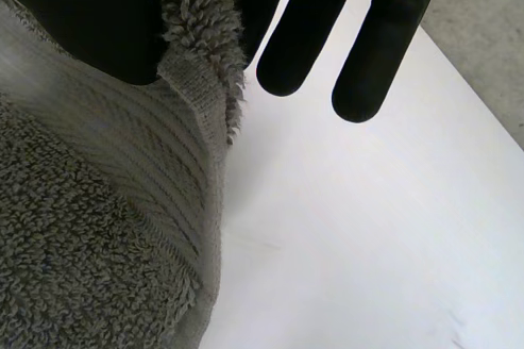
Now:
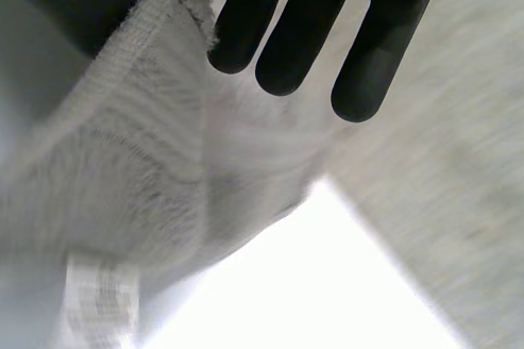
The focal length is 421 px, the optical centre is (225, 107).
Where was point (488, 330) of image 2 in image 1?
out of view
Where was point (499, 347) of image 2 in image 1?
out of view
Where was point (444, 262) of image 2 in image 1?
out of view
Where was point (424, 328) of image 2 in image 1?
out of view
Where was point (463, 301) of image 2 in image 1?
out of view
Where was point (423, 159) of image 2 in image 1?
out of view
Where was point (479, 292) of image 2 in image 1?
out of view
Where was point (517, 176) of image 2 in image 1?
out of view
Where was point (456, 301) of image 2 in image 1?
out of view
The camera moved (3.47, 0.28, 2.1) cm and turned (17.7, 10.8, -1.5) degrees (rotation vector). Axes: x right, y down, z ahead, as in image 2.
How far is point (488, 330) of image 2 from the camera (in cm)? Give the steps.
Match in image 1: out of view, so can't triangulate
Depth: about 51.2 cm
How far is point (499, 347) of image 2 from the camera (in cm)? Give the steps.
Match in image 1: out of view, so can't triangulate
Depth: about 50.7 cm
